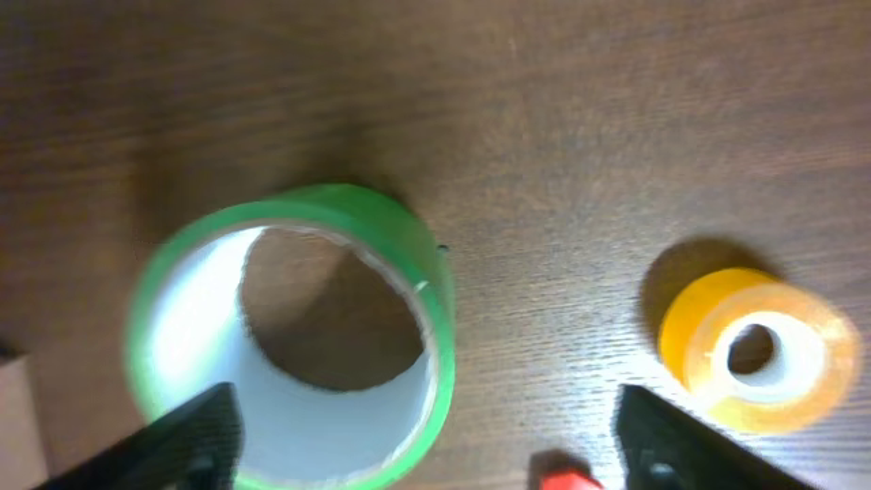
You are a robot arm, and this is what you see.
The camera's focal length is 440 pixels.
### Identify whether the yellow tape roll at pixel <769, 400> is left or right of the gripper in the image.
Hmm, right.

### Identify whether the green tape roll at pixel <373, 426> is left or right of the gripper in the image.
Hmm, left.

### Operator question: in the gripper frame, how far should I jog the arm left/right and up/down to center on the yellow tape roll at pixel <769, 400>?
It's 0.117 m right and 0.042 m down in the gripper's frame.

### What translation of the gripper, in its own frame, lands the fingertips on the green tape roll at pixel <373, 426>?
In the end effector's own frame, reaching the green tape roll at pixel <373, 426> takes a move of 0.020 m left, 0.047 m down and 0.038 m forward.

